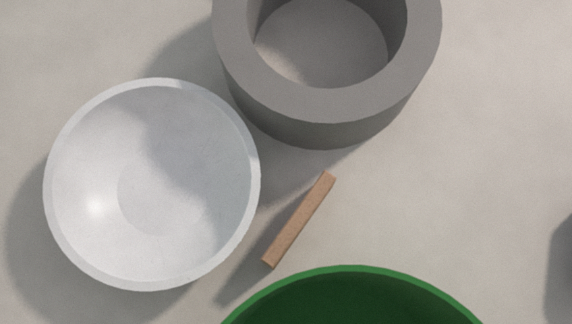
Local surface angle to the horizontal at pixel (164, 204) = 0°
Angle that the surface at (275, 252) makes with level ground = 0°
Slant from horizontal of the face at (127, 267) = 51°
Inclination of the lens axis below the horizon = 77°
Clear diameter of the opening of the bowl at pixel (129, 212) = 3.7 inches
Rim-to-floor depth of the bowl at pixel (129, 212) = 1.0 inches
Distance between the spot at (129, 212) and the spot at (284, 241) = 3.3 inches
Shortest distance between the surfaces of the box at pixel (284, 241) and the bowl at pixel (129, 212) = 0.5 inches
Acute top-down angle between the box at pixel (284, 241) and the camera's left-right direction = 54°
